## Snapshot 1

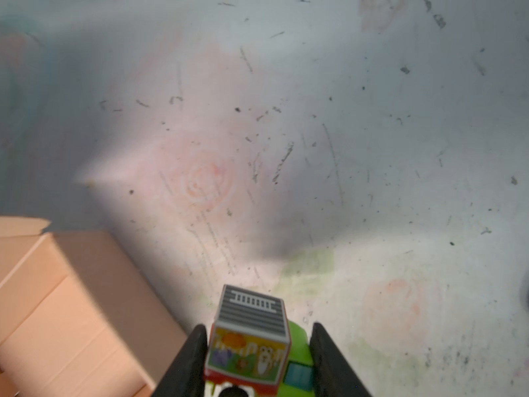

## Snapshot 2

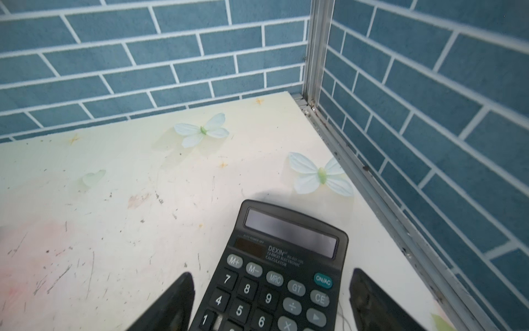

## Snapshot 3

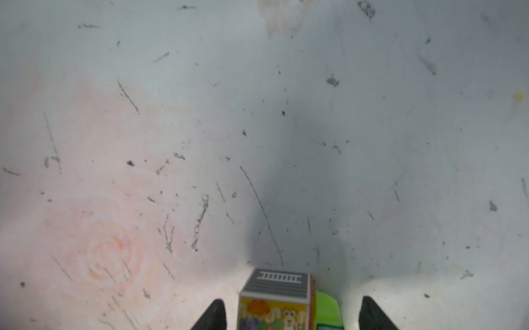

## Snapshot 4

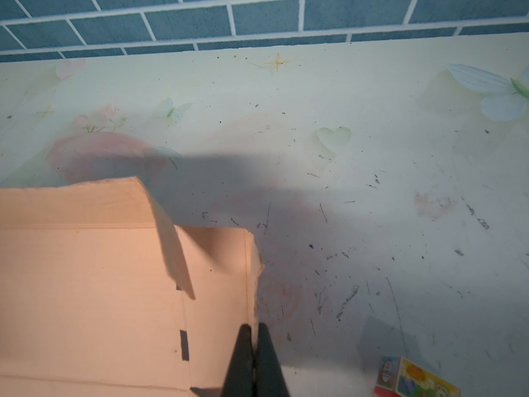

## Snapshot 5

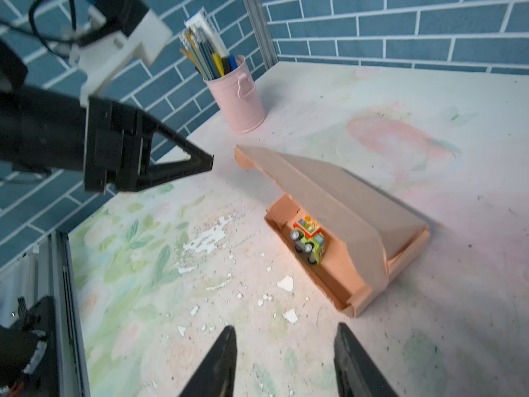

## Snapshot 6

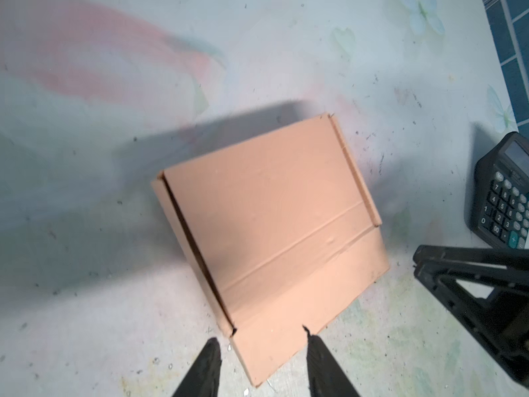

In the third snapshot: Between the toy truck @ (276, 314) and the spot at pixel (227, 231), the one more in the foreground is the toy truck @ (276, 314).
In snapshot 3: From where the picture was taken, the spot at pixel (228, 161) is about 4.5 in away.
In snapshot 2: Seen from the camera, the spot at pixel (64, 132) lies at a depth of 15.1 in.
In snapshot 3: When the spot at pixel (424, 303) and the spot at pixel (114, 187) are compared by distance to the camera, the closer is the spot at pixel (424, 303).
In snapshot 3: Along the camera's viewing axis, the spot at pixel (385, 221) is 3.9 in out.
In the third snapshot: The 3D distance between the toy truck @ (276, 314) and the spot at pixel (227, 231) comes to 1.8 in.
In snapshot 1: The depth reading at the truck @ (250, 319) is 3.3 in.
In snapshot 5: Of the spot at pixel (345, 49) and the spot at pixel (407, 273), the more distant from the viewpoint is the spot at pixel (345, 49).
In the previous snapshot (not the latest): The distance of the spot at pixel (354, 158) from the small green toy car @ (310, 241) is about 6.5 in.
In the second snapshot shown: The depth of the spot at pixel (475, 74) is 7.0 in.
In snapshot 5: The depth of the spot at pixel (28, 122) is 6.7 in.
